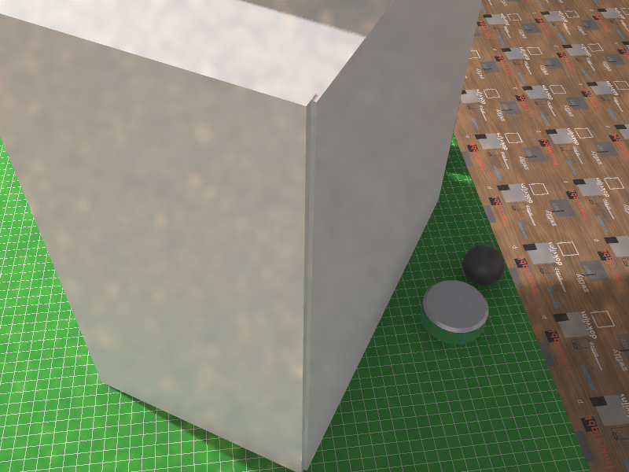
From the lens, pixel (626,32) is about 2550 millimetres away.
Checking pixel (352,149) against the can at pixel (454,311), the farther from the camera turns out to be the can at pixel (454,311).
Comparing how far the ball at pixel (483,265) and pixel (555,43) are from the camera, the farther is pixel (555,43).
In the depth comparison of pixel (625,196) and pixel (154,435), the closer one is pixel (154,435).
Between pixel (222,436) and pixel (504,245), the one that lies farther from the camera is pixel (504,245).
